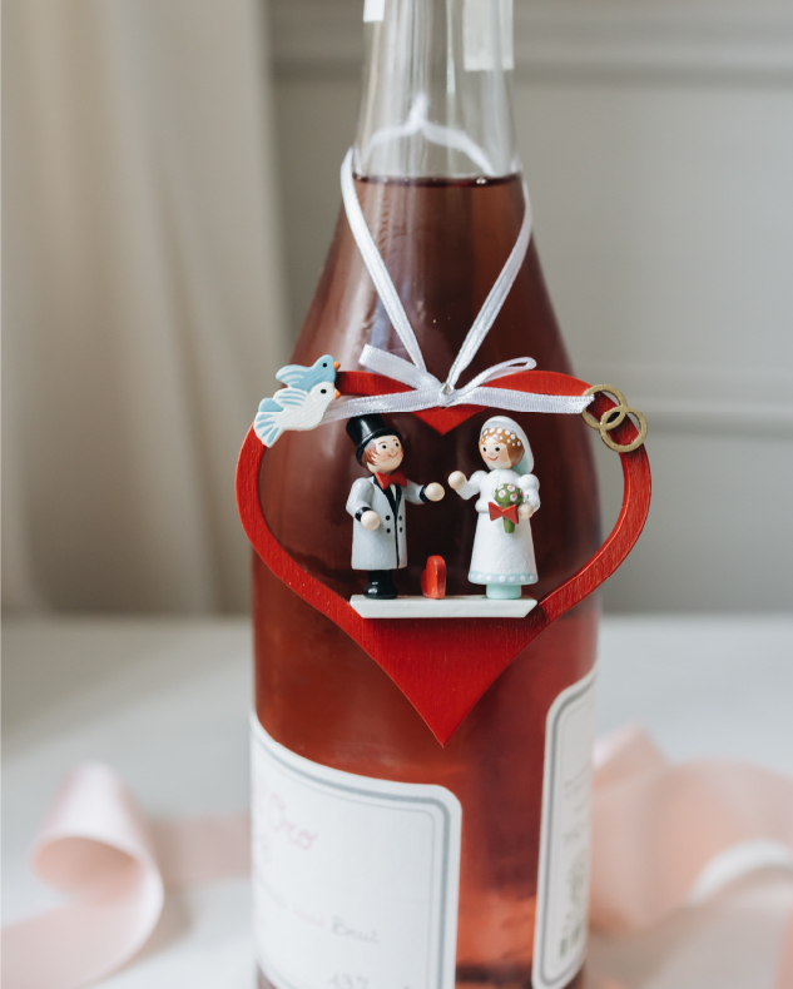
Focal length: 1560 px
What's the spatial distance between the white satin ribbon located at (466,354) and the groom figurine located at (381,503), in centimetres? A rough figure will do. Somewhere around 5 cm.
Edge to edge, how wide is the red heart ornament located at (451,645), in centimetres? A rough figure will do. Somewhere near 8 cm.
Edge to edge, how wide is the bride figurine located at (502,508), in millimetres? About 18 mm across.
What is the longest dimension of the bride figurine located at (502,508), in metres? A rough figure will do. I make the bride figurine located at (502,508) about 0.04 m.
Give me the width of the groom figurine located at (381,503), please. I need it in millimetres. About 23 mm across.
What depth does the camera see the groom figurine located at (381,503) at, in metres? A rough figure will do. Estimated at 0.37 m.
